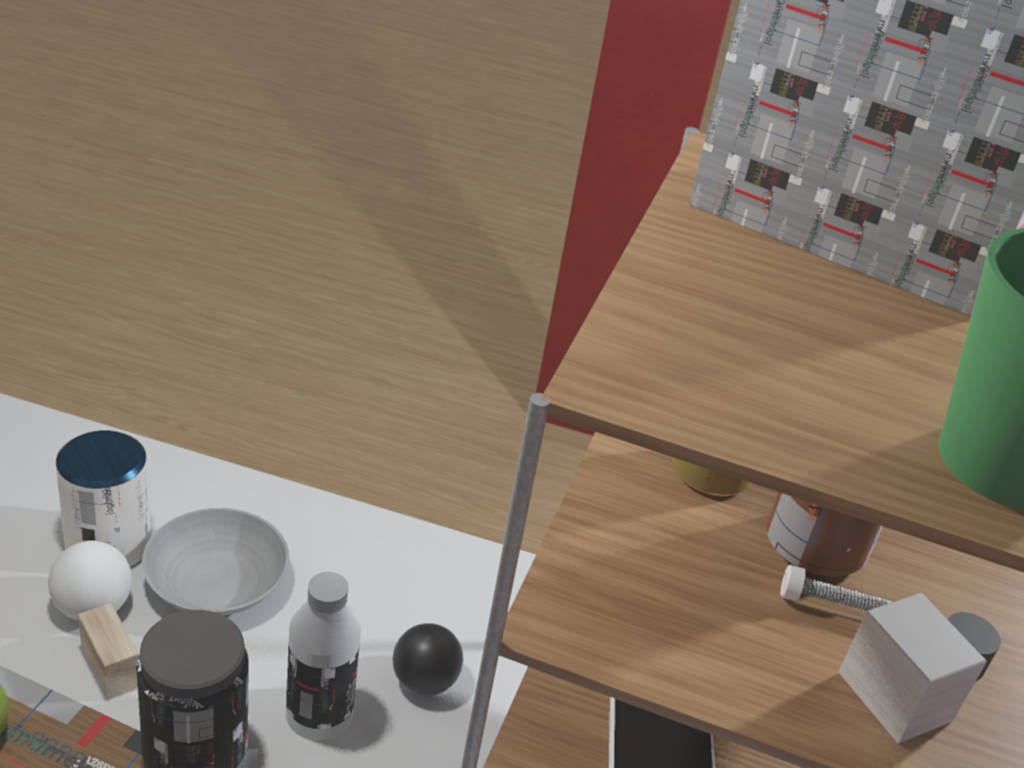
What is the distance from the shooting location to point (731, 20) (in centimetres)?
423.2

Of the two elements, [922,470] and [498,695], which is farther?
[498,695]

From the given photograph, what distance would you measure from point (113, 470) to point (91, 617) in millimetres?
123

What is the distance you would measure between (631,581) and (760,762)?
0.205 meters

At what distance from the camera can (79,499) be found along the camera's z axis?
3.420ft

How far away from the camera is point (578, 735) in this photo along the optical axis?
0.821 meters

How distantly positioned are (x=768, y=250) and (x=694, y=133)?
0.141m

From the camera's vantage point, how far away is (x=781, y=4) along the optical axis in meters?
0.640

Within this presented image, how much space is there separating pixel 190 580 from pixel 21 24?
2.818m

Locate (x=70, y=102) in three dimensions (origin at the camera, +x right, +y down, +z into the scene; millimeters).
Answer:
(-1104, -704, 3118)

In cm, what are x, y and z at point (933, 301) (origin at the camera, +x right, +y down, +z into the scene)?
(22.8, -4.5, 67.4)

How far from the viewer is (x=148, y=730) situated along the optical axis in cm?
91.2

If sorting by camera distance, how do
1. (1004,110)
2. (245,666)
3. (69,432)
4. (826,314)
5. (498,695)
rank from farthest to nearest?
1. (69,432)
2. (498,695)
3. (245,666)
4. (826,314)
5. (1004,110)

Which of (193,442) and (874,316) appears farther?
(193,442)

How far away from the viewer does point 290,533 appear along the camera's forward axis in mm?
1170

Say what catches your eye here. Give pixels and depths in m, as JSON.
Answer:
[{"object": "can", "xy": [105, 492], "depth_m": 1.038}, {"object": "block", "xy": [108, 650], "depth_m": 0.984}]

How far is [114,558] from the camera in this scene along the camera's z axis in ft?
3.402

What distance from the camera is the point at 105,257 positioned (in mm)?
2602
